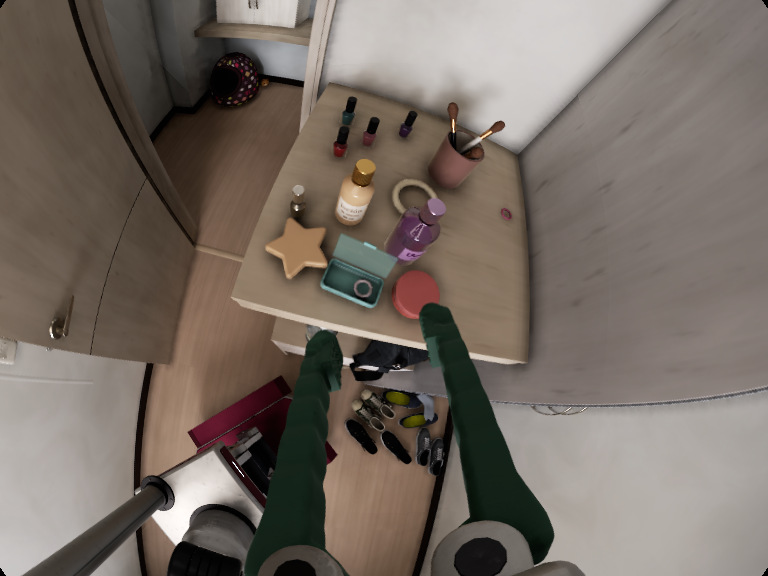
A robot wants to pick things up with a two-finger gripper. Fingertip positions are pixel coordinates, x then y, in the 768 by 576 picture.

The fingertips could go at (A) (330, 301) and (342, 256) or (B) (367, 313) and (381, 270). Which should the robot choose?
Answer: A

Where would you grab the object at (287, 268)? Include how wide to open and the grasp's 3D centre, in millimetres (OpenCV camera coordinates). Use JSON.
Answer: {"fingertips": [[314, 294], [330, 251]], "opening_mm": 64, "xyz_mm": [-81, -20, 369]}

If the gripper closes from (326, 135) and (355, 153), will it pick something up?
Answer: Yes

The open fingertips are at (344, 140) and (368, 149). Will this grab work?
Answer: No

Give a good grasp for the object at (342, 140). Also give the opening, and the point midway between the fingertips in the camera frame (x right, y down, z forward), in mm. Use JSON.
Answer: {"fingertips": [[329, 138], [352, 148]], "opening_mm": 41, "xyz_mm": [-68, -229, 410]}

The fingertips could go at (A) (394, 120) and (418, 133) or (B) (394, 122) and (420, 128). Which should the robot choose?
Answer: B

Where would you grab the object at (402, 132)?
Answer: [[395, 123], [419, 127]]

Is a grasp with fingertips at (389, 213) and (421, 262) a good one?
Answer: No

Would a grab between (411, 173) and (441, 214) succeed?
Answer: No

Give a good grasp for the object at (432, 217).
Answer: [[411, 208], [439, 232]]

